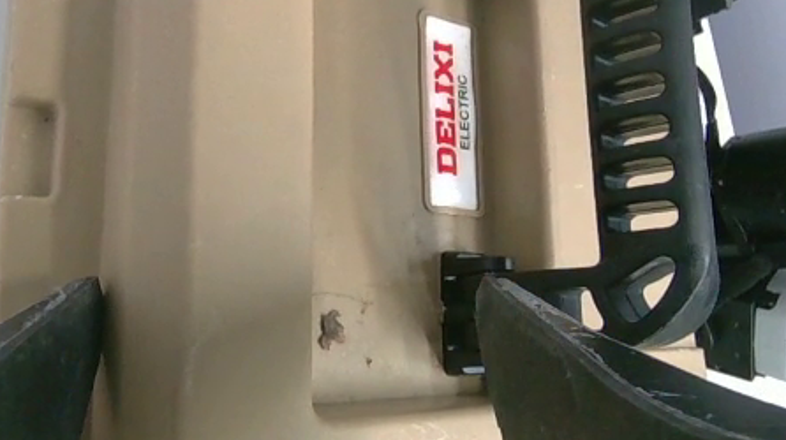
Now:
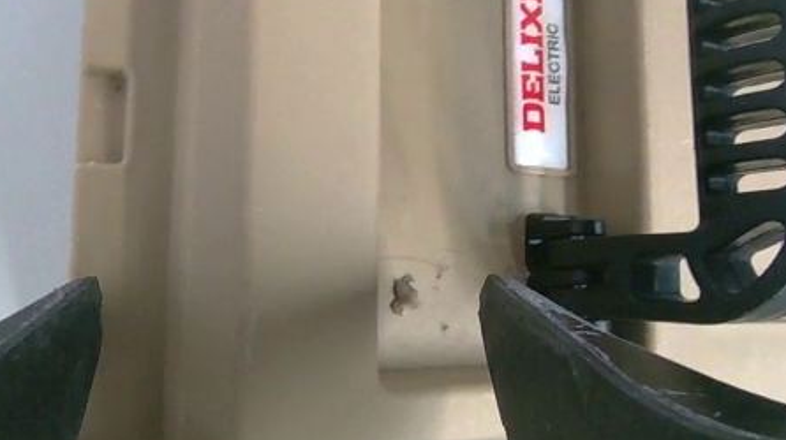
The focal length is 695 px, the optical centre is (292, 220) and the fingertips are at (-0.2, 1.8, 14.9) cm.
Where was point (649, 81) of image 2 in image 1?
[549, 131]
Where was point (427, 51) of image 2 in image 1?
[349, 97]
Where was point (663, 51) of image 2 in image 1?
[561, 104]
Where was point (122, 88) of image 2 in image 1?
[51, 120]
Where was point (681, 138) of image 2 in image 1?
[579, 182]
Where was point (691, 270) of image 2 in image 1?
[594, 301]
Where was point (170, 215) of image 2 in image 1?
[100, 249]
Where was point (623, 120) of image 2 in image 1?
[528, 165]
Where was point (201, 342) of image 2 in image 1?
[134, 379]
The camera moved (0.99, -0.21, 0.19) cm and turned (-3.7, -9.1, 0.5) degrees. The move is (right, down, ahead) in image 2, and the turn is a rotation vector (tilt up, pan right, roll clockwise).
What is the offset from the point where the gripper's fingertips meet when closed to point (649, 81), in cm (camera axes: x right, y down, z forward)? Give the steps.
In image 1: (549, 131)
Lens distortion: small, but there's too little parallax to triangulate reliably
Depth ≈ 18.0 cm
Right of the camera ≈ 9.4 cm
Down from the camera ≈ -3.7 cm
From the fingertips = (right, down, depth) − fingertips = (9.4, -3.7, 18.0) − (-0.2, 1.8, 14.9) = (9.6, -5.5, 3.1) cm
Would the fingertips close on that exact spot? no
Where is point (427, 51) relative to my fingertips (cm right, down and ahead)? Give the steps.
In image 1: (349, 97)
Lens distortion: small
With the camera's turn undone = (349, 97) rotated by (3.7, 9.1, -0.5) degrees = (463, 45)
Parallax in x = 463 − 427 = 36 px
Pixels from centre = 463 − 292 = 171 px
Depth = (focal length × move right − pixels from centre × move ahead) ÷ parallax = (695 × 0.99 − 171 × 0.19) ÷ 36 = (688.05 − 32.49) ÷ 36 = 655.56 ÷ 36 = 18.2 cm
Right of the camera = (x − centre x) × depth ÷ focal length = (427 − 292) × 18.2 ÷ 695 = 3.5 cm
Down from the camera = (y − centre y) × depth ÷ focal length = (51 − 220) × 18.2 ÷ 695 = -4.4 cm
From the fingertips = (right, down, depth) − fingertips = (3.5, -4.4, 18.2) − (-0.2, 1.8, 14.9) = (3.7, -6.2, 3.3) cm
Would the fingertips close on that exact spot? no
